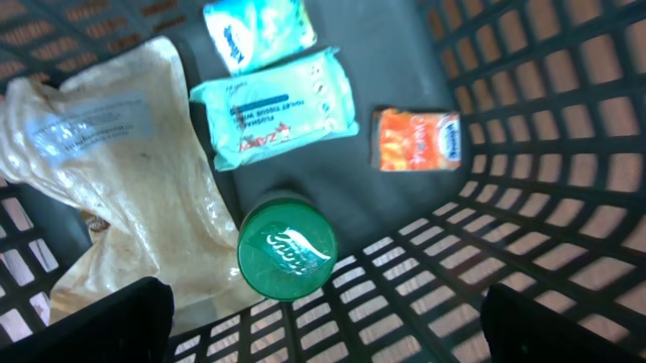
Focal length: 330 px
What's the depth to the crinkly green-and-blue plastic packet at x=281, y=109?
0.265 m.
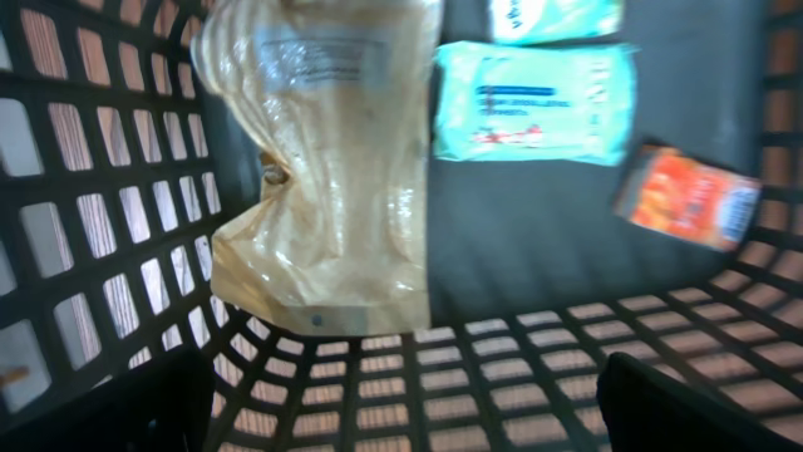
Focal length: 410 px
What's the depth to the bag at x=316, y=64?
0.212 m.
